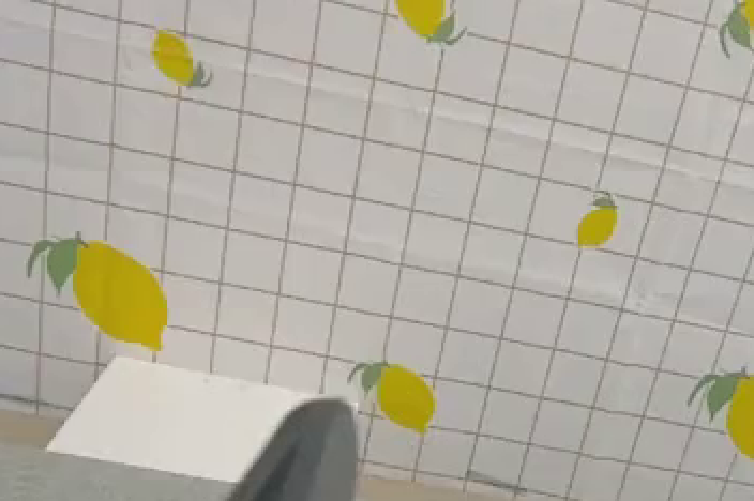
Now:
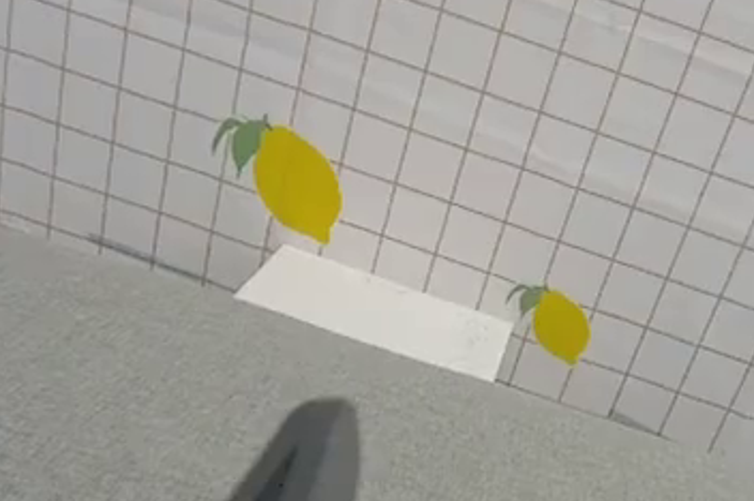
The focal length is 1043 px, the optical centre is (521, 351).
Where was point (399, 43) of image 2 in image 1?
[203, 148]
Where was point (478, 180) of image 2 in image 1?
[303, 269]
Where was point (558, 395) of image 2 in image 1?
[413, 463]
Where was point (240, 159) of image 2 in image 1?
[58, 279]
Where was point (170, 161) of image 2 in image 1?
out of view
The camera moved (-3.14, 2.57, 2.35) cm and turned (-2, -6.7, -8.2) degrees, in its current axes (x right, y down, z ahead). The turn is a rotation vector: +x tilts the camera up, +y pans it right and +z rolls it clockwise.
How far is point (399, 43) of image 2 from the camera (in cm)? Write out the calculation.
Match in image 1: (203, 148)
Lens distortion: small
With the camera's turn undone = (203, 148) rotated by (2, 6.7, 8.2) degrees = (364, 82)
Shift in y = 82 − 43 = 39 px
Pixels from centre = 82 − 351 = -269 px
Depth = (focal length × move down − pixels from centre × move ahead) ÷ shift = (1043 × 2.57 − (-269) × 2.35) ÷ 39 = (2680.51 − (-632.15)) ÷ 39 = 3312.66 ÷ 39 = 84.9 cm
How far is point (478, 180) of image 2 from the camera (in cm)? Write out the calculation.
Match in image 1: (303, 269)
Lens distortion: small
With the camera's turn undone = (303, 269) rotated by (2, 6.7, 8.2) degrees = (443, 213)
Shift in x = 443 − 478 = -35 px
Pixels from centre = 443 − 521 = -78 px
Depth = (focal length × move right − pixels from centre × move ahead) ÷ shift = (1043 × (-3.14) − (-78) × 2.35) ÷ (-35) = (-3275.02 − (-183.3)) ÷ (-35) = -3091.72 ÷ (-35) = 88.3 cm
